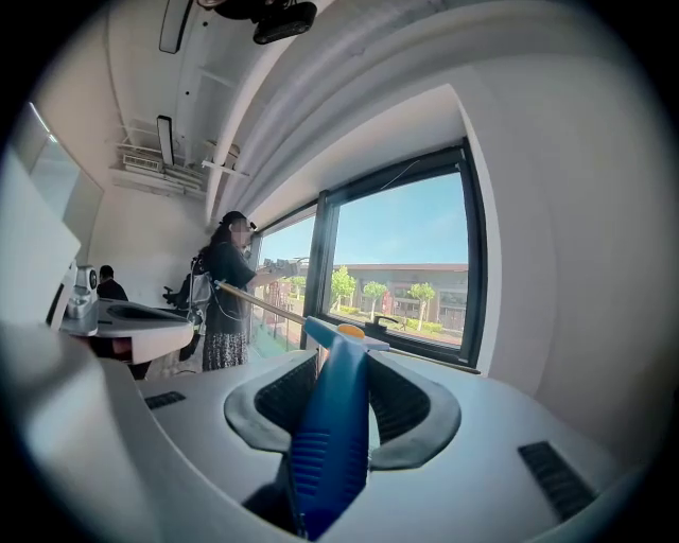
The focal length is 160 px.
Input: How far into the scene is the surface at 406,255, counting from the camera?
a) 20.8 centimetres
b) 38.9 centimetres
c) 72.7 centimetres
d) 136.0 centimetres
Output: c
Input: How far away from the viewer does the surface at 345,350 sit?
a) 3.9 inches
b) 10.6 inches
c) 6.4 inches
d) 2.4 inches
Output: a
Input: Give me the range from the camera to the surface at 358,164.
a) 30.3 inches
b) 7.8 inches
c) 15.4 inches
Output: a
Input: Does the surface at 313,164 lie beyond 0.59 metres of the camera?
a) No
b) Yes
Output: b
